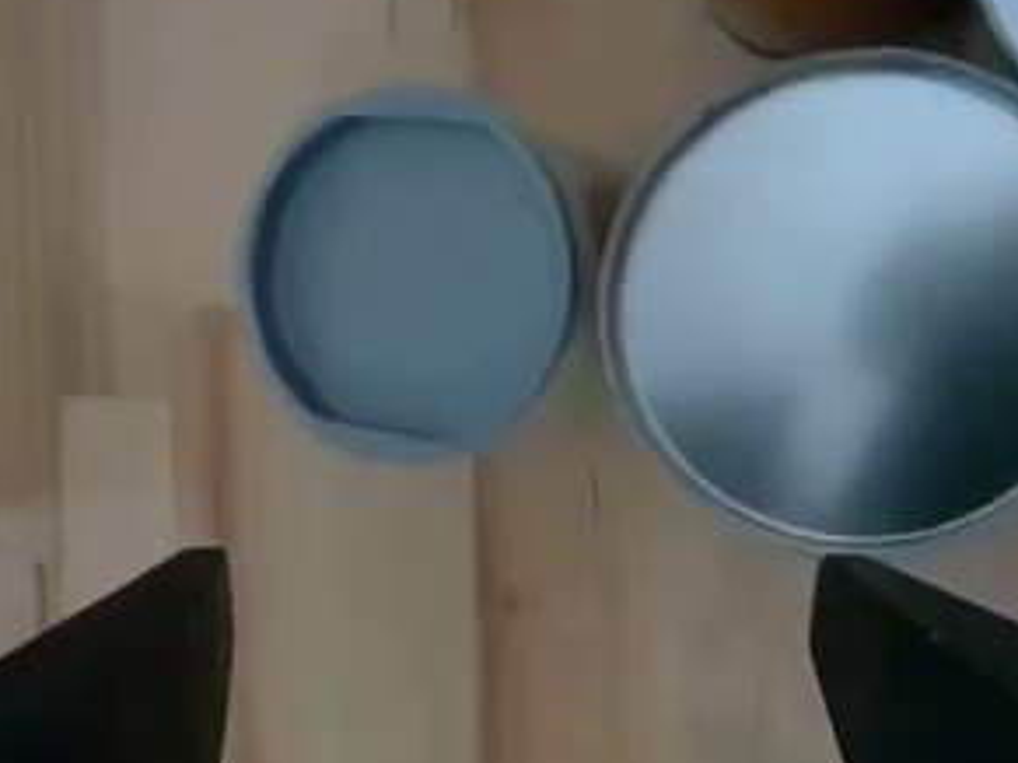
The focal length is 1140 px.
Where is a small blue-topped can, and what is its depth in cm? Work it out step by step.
Position in the image: (414, 278)
Edges: (329, 442), (495, 110)
Apparent size = sqrt((495 - 329)^2 + (442 - 110)^2) = 371 px
True size ≈ 6.5 cm
Distance from the camera = focal length * true size / apparent size = 1140 * 6.5 / 371 = 20.0 cm
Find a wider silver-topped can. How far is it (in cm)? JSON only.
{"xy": [869, 306], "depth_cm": 15.7}
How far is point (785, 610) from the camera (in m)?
0.260
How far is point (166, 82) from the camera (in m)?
0.316
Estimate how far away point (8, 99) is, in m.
0.339
